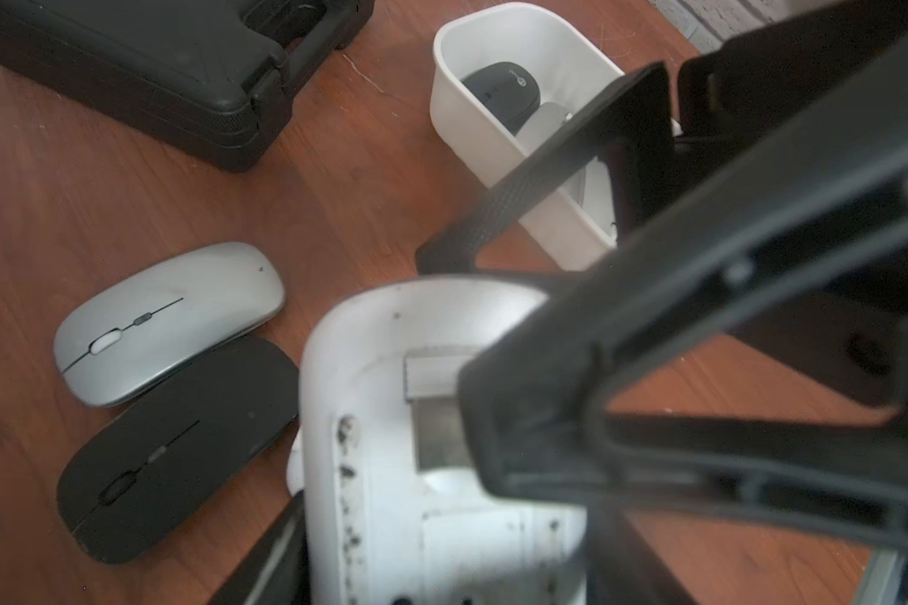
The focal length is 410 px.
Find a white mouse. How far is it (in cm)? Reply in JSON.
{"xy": [211, 294], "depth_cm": 22.8}
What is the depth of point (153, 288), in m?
0.221
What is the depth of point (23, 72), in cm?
27.0
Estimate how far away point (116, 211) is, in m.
0.258
